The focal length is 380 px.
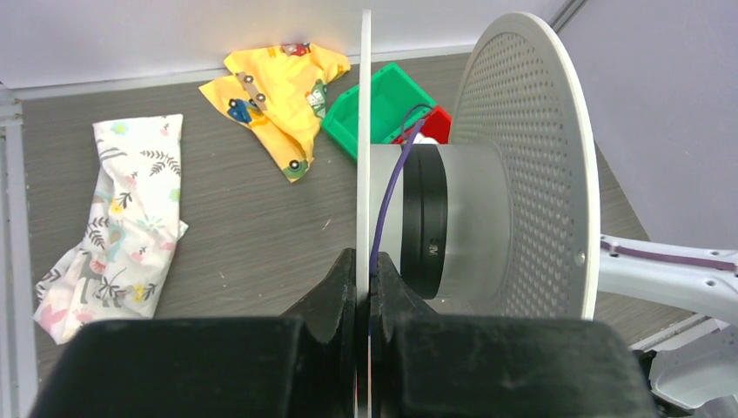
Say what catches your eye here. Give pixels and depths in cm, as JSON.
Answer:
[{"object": "white perforated plastic reel", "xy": [531, 165], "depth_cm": 13.8}]

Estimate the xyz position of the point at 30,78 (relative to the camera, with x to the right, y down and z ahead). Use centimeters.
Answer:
(-56.3, -22.0, 61.9)

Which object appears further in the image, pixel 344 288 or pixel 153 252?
pixel 153 252

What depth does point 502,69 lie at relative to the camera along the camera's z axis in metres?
0.163

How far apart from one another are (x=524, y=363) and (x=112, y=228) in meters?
0.653

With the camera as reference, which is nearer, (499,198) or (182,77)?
(499,198)

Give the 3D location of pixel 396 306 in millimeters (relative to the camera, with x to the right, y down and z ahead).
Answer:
(6, 21, 84)

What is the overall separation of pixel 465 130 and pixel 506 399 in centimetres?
19.7

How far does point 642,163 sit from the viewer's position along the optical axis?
32.11 inches

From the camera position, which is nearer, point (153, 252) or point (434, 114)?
point (153, 252)

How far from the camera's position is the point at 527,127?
0.141m

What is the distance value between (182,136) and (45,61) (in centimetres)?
23.2

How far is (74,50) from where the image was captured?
0.600 meters

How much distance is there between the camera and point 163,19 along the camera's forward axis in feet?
1.967

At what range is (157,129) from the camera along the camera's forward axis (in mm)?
629

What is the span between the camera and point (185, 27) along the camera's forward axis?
0.626m

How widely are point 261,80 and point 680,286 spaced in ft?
2.270

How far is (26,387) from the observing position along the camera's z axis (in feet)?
1.593
